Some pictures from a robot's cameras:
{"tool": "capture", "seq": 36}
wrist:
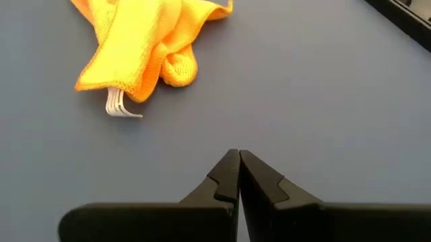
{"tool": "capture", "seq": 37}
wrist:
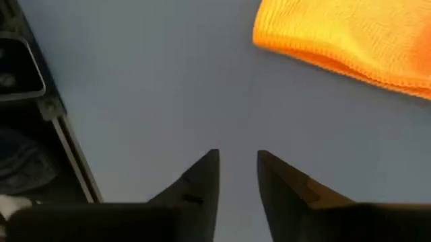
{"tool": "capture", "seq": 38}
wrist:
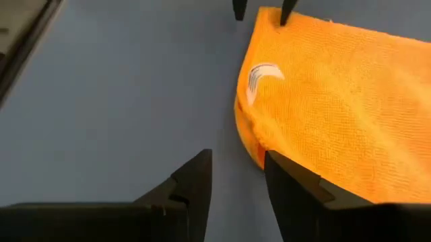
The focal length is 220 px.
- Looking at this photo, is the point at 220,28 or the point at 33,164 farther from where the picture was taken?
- The point at 220,28.
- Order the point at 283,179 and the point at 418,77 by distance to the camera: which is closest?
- The point at 283,179.
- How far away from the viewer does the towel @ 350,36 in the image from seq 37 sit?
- 124 mm.
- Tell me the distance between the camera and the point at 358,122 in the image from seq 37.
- 133 mm.
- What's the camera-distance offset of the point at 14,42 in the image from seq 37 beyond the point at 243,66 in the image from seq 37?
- 24 mm.
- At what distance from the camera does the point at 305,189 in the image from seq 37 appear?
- 65 mm.
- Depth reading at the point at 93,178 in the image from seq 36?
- 135 mm.
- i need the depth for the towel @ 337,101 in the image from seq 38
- 158 mm.
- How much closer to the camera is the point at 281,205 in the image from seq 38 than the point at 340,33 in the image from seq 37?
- 41 mm.
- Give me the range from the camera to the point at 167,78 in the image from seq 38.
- 197 mm.
